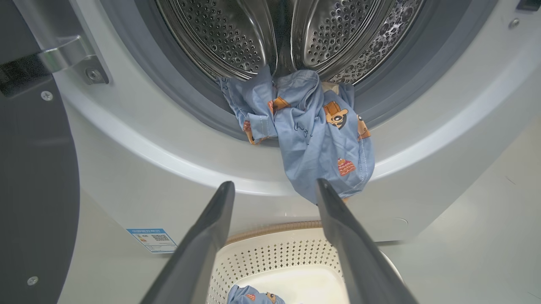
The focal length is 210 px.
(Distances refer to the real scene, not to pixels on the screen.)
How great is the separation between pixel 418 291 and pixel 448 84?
1.443 feet

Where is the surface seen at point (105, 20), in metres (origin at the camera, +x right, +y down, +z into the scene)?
(-0.133, -0.102, 0.162)

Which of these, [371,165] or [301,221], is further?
[301,221]

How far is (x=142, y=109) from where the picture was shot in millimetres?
214

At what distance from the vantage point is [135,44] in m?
0.177

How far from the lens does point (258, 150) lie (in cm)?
26.6

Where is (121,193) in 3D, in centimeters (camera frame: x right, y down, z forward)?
(-20.7, 6.8, 28.6)

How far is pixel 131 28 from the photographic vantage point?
171mm

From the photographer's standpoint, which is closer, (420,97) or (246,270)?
(420,97)

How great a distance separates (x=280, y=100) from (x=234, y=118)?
0.057 m

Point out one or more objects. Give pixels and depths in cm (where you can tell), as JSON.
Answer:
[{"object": "glossy black round door", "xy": [34, 168]}, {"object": "shiny perforated steel drum", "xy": [236, 38]}, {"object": "grey rubber gasket", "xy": [139, 55], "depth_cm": 18.2}]

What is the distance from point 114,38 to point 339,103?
0.782ft

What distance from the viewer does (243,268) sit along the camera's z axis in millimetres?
388

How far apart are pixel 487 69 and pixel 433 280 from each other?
469mm

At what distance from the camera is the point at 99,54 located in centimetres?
17.6

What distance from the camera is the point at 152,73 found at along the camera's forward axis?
193 millimetres

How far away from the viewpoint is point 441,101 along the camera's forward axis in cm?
21.5
